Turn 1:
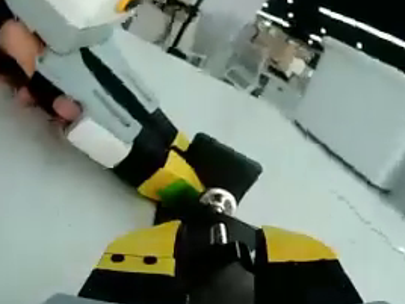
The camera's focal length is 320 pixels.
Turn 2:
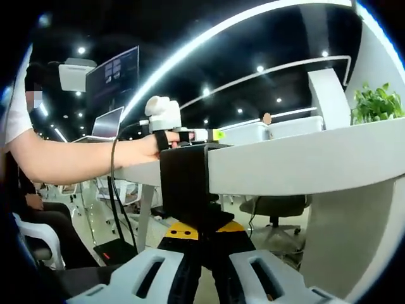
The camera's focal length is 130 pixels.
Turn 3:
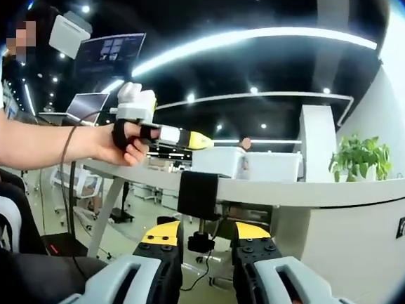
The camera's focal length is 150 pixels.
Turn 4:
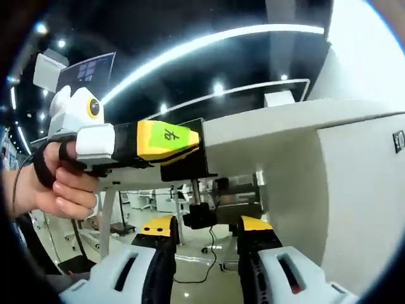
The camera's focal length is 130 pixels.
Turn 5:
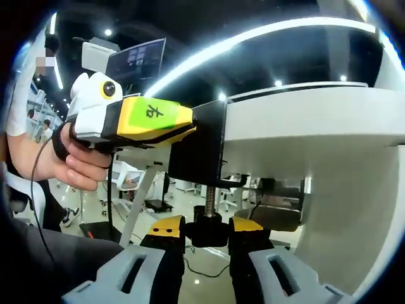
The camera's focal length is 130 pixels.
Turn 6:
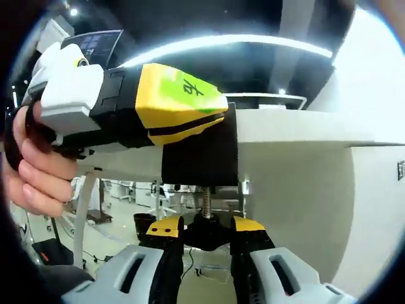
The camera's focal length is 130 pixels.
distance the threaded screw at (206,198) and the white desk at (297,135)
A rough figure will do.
8 cm
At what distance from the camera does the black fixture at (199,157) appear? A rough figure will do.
8 cm
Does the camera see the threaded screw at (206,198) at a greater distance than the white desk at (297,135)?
yes
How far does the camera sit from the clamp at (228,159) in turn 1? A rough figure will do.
20 cm
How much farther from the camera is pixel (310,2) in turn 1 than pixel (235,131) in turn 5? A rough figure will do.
432 cm
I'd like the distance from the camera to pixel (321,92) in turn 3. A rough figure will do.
231 cm
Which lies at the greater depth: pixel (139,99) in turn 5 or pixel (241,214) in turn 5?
pixel (241,214) in turn 5
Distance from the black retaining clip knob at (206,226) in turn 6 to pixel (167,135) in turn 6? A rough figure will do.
7 cm
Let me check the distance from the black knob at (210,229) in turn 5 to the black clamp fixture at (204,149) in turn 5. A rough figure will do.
6 cm
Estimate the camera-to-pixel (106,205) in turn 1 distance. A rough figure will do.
17 cm
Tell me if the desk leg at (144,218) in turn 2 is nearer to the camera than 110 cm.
yes
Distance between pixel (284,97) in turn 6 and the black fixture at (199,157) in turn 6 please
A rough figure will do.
366 cm
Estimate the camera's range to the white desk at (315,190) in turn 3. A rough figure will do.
11 cm
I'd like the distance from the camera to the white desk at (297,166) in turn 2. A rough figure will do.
5 cm
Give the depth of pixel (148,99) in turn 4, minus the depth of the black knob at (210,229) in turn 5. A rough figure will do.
304 cm
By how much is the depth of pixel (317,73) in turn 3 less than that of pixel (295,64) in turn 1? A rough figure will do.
155 cm
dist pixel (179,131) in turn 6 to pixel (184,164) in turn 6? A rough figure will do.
2 cm
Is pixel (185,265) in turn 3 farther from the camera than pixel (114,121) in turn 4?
no
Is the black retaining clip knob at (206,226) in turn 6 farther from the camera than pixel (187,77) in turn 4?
no
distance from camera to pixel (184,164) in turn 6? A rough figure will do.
8 cm
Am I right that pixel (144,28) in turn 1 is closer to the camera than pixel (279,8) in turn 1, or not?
yes
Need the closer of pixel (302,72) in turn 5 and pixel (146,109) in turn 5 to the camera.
pixel (146,109) in turn 5
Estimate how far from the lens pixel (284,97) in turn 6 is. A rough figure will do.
283 cm
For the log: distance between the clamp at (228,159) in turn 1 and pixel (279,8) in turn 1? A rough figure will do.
506 cm
